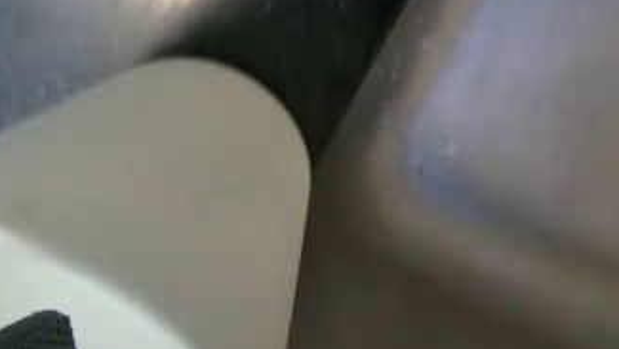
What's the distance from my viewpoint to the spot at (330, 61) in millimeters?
Relative to the camera, the spot at (330, 61) sits at a depth of 151 mm.
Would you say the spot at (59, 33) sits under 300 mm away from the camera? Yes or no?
yes
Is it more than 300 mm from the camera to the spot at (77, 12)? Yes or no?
no
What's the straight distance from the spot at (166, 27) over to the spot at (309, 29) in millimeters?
The spot at (166, 27) and the spot at (309, 29) sit about 35 mm from each other.
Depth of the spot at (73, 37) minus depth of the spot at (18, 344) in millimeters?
The camera's distance to the spot at (73, 37) is greater than its distance to the spot at (18, 344) by 69 mm.
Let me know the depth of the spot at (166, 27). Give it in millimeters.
The range from the camera to the spot at (166, 27) is 154 mm.
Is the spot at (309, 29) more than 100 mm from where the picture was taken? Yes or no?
yes
